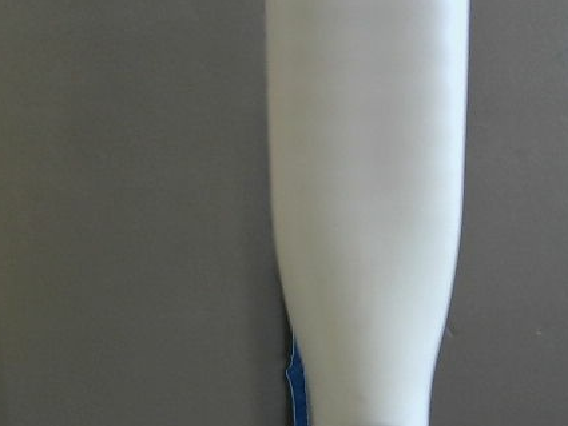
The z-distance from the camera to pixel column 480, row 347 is 309 millimeters.
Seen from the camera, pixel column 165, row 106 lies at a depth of 303 millimeters.
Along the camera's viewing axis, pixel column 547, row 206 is 299 millimeters out.
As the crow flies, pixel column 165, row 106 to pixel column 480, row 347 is 197 millimeters.
